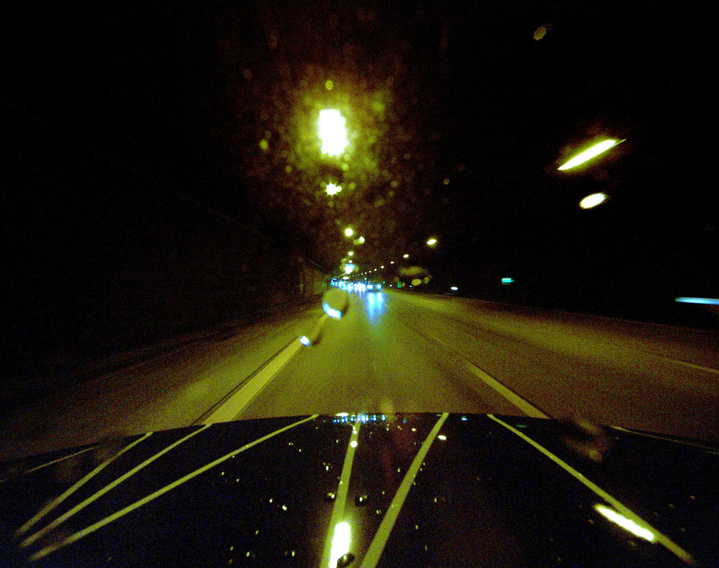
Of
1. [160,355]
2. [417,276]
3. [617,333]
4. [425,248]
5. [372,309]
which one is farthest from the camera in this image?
[417,276]

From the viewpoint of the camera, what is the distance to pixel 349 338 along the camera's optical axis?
777cm

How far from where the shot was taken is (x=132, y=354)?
587cm

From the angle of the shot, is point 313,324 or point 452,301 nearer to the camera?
point 313,324

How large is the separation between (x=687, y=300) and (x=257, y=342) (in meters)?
13.9

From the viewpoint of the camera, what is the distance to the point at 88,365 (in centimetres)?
499

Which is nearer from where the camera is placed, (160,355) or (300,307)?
(160,355)

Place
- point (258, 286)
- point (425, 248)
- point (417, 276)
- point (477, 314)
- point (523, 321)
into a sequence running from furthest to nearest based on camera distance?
point (417, 276), point (425, 248), point (258, 286), point (477, 314), point (523, 321)

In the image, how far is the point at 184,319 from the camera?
769 cm

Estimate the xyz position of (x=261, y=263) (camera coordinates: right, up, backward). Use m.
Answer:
(-5.43, 1.27, -13.79)

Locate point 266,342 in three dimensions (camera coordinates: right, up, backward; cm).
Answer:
(-285, -167, -763)

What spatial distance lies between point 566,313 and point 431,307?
6623 mm

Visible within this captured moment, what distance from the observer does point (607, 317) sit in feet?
32.2

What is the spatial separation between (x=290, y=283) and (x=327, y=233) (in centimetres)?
511

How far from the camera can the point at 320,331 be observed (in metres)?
9.01

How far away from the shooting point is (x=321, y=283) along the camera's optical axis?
38.8 m

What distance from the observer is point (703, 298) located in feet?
25.9

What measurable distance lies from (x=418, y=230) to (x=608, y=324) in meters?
13.0

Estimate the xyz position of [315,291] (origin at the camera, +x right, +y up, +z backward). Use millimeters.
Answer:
(-5897, -557, -33027)

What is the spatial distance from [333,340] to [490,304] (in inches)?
506

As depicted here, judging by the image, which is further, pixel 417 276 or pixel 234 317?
pixel 417 276

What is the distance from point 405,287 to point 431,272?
16.4 m

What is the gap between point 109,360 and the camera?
5.39 meters
